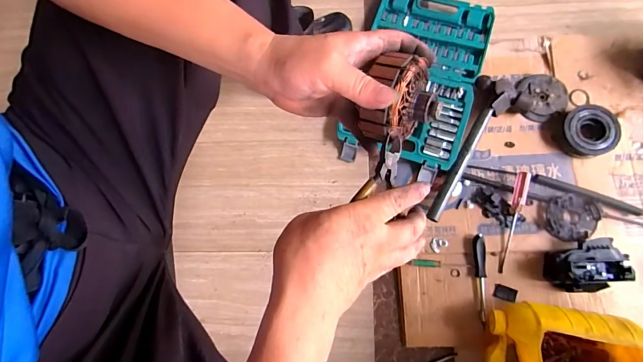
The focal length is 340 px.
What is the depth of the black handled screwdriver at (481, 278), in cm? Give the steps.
Edge pixels: (478, 233), (485, 321)
True size across the line of sight ≈ 16.7 cm
Apparent size = √((485 − 478)² + (321 − 233)²) = 88 px
Depth = focal length × true size / apparent size = 340 × 16.7 / 88 = 64.5 cm
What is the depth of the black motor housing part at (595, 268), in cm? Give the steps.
Edge pixels: (545, 279), (629, 256)
True size across the line of sight ≈ 15.8 cm
Apparent size = √((629 − 545)² + (279 − 256)²) = 87 px
Depth = focal length × true size / apparent size = 340 × 15.8 / 87 = 61.7 cm
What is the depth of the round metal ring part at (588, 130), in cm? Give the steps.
Edge pixels: (563, 130), (621, 130)
True size across the line of sight ≈ 12.1 cm
Apparent size = 621 − 563 = 58 px
Depth = focal length × true size / apparent size = 340 × 12.1 / 58 = 70.9 cm
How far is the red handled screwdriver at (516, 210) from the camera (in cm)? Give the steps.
Edge pixels: (522, 171), (501, 273)
True size across the line of sight ≈ 20.4 cm
Apparent size = √((522 − 501)² + (273 − 171)²) = 104 px
Depth = focal length × true size / apparent size = 340 × 20.4 / 104 = 66.7 cm
